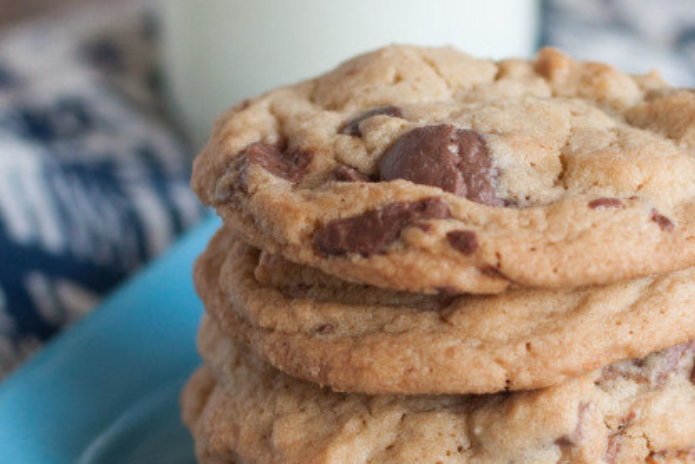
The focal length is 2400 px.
Input: Where along the depth axis is the chocolate chunk at pixel (375, 226), counting from the camera? Roughly is fine.
Output: The depth of the chocolate chunk at pixel (375, 226) is 0.31m.
Input: Actual length of the chocolate chunk at pixel (375, 226), please. Roughly is fine.
Output: The longest measurement of the chocolate chunk at pixel (375, 226) is around 0.02m.
Input: Guess how far the stack of cookies is from the lens. Roughly is fine.
Output: The depth of the stack of cookies is 0.31m.
